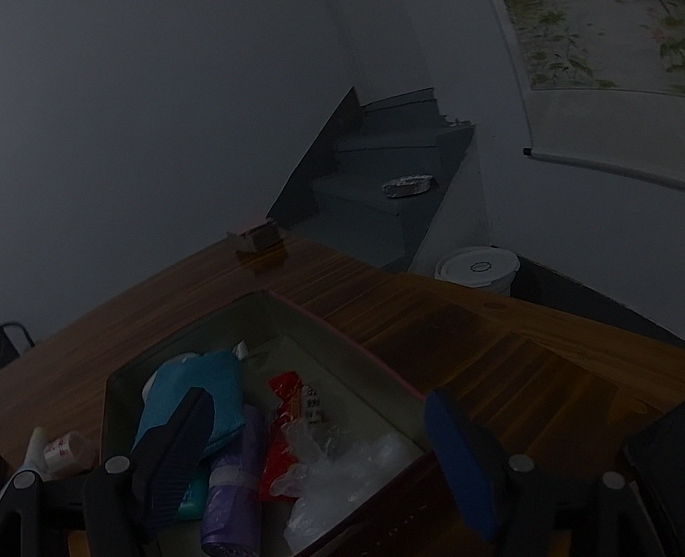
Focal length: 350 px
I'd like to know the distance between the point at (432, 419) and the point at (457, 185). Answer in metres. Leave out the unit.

1.32

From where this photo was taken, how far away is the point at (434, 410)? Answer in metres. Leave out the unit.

0.10

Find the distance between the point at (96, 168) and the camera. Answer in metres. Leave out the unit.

1.45

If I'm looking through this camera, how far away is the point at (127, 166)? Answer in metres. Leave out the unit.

1.53

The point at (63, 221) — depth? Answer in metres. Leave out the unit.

1.44

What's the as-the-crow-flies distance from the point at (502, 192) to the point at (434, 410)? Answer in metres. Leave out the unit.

1.33

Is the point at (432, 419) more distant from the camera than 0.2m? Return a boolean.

false

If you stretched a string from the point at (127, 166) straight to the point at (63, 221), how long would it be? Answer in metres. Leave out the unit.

0.46

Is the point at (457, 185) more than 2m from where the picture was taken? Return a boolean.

false

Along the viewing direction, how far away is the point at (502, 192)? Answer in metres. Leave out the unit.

1.23

